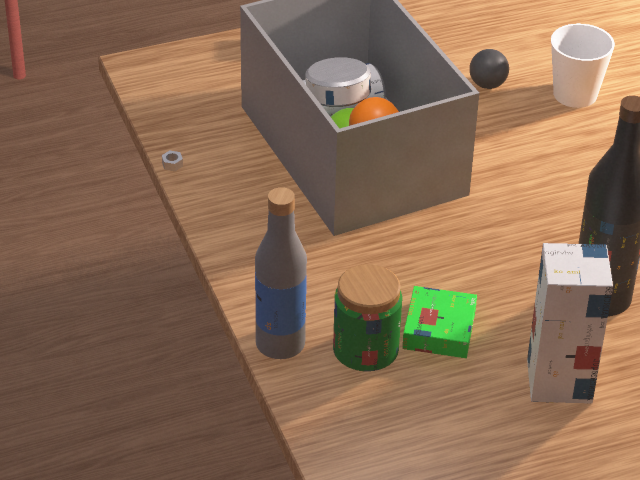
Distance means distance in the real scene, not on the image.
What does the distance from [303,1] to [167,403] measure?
110.1 centimetres

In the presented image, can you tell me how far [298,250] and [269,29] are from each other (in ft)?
1.61

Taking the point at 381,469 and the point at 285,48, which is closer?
the point at 381,469

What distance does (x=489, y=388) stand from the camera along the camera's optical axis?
6.946ft

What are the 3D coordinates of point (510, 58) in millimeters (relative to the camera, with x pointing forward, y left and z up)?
(2614, -278, 265)

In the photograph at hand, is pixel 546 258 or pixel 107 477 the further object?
pixel 107 477

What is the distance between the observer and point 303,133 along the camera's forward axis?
2313mm

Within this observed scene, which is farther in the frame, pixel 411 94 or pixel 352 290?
pixel 411 94

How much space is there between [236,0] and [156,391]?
129.2 centimetres

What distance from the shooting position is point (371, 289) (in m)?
2.08

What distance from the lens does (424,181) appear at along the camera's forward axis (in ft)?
7.63

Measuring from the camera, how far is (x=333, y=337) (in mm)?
2139

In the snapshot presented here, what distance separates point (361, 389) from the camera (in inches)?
83.15

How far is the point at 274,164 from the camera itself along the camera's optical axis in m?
2.42

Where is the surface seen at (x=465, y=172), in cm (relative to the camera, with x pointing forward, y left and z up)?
(234.9, -19.1, 8.9)

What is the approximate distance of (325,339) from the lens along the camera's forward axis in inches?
85.55

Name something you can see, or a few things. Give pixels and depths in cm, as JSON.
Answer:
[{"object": "bottle", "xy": [280, 281], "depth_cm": 206.2}]

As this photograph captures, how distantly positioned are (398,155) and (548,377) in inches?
14.64
